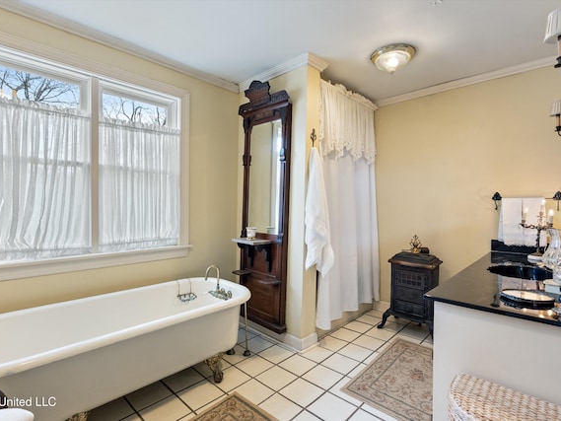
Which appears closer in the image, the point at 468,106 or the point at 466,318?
the point at 466,318

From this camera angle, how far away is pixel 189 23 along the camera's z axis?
218 cm

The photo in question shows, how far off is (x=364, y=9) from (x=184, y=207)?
229 cm

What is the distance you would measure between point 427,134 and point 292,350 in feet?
9.05

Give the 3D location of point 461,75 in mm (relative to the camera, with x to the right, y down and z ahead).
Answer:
(1851, -1377, 2889)

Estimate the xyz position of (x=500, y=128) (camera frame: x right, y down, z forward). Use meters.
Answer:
(2.17, -0.81, 2.79)

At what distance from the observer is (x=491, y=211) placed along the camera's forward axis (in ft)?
9.31

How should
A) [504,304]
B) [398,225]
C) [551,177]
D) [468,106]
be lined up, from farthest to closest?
[398,225] → [468,106] → [551,177] → [504,304]

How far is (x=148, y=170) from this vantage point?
2.72 meters

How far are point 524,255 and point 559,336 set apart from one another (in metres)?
1.83

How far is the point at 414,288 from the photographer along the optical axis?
2.97 meters

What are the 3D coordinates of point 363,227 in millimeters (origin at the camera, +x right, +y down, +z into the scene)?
(1006, 204, 3457)

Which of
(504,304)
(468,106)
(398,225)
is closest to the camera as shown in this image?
(504,304)

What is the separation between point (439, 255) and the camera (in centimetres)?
318

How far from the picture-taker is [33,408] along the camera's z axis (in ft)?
4.72

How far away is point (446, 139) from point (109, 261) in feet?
11.8

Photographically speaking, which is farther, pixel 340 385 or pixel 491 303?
pixel 340 385

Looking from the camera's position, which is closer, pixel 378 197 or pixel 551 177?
pixel 551 177

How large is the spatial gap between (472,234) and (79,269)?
3.70m

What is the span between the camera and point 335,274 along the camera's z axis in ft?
9.78

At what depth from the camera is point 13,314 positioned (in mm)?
1930

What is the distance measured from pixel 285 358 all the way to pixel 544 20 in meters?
3.28

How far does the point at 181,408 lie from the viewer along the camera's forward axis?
191cm
